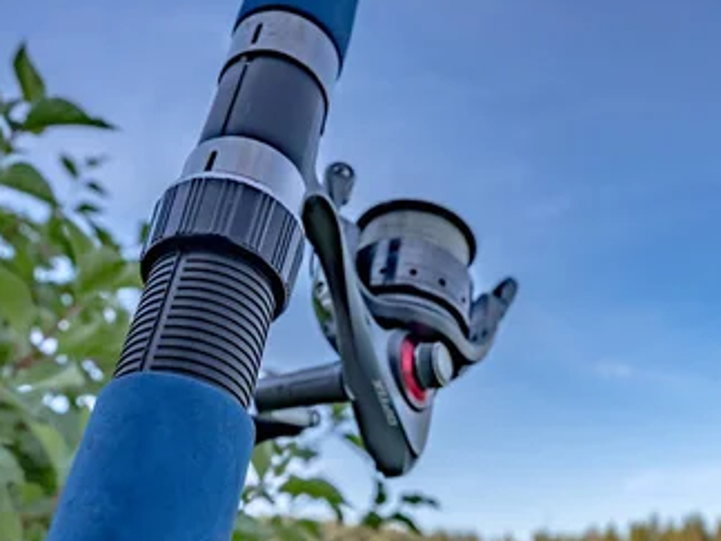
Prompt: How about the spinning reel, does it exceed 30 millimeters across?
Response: yes

